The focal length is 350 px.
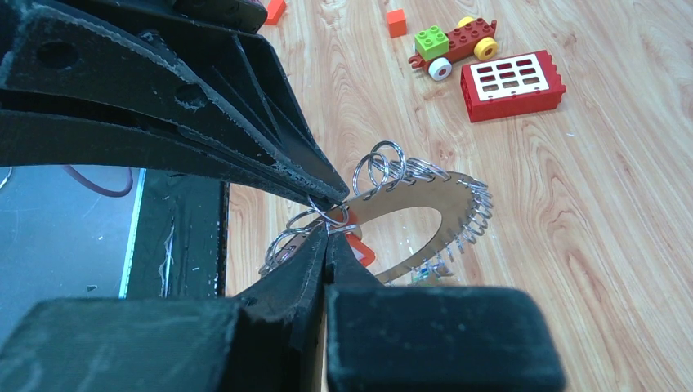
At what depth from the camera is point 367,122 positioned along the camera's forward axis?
0.456 metres

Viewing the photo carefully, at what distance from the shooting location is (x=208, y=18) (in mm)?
123

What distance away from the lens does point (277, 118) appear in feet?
0.502

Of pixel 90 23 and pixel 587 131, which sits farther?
pixel 587 131

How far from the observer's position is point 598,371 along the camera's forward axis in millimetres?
287

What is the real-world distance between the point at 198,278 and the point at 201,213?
0.276 feet

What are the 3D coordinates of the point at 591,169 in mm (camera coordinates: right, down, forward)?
(260, -26, 363)

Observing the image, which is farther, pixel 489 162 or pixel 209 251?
pixel 209 251

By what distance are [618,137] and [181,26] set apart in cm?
43.5

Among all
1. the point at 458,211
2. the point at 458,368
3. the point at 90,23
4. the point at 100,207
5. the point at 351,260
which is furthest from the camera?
the point at 100,207

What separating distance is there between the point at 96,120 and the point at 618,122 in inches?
18.49

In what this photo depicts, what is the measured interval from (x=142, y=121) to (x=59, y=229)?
0.517 m

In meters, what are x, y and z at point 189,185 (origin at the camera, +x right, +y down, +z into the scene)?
(-0.207, -0.011, 0.471)

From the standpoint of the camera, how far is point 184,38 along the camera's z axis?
0.375ft

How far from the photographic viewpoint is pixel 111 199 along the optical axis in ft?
1.614

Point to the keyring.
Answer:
(454, 202)

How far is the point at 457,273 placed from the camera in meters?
0.347

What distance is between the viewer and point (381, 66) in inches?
19.49
